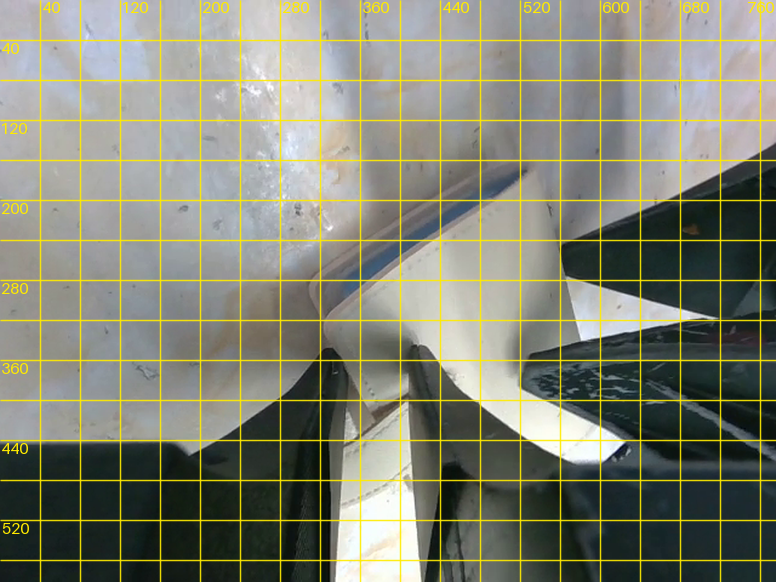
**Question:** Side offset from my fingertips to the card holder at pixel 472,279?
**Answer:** Just about 1.1 in to the right.

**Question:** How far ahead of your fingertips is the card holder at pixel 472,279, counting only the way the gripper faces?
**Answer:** 0.6 in along the approach axis.

